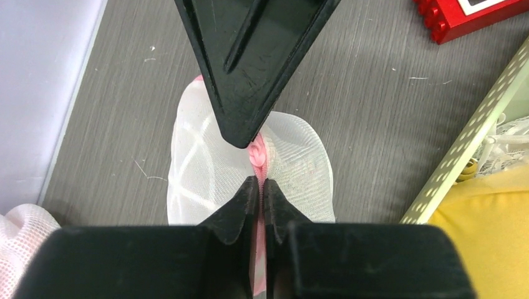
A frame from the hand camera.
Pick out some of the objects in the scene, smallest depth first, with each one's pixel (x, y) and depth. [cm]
- green plastic basket: [509, 95]; 17.7 cm
- yellow cloth: [486, 218]; 20.6 cm

